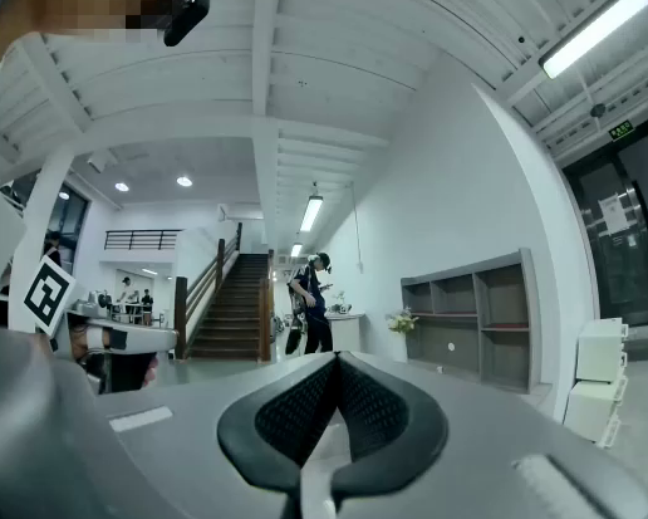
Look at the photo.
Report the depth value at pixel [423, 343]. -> Roughly 119.1 centimeters
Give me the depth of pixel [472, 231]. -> Roughly 85.5 centimeters
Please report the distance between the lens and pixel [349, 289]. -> Roughly 263.4 centimeters
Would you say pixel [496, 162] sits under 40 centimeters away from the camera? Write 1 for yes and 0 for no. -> 0
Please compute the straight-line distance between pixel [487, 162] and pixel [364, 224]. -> Roughly 153.8 centimeters
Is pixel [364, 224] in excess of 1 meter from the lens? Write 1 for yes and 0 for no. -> 1
